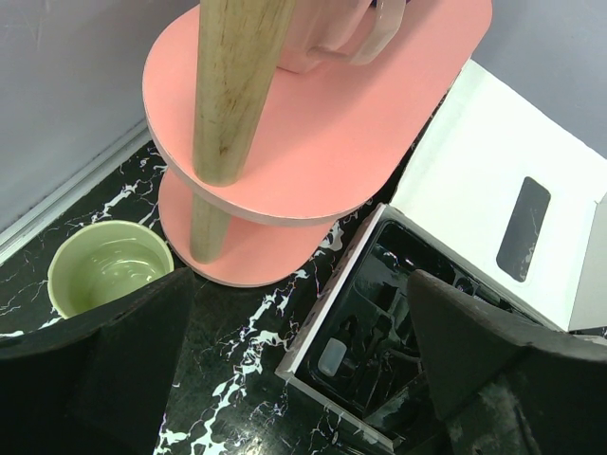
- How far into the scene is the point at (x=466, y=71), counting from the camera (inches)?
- Approximately 19.6 inches.
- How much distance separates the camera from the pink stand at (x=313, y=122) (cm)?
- Approximately 24.8 centimetres.
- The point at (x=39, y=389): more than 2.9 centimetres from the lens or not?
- Yep.
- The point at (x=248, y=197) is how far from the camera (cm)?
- Approximately 21.5 centimetres.
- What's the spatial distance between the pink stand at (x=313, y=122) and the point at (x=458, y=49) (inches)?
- Approximately 7.1 inches.
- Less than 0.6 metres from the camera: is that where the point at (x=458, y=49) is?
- Yep.
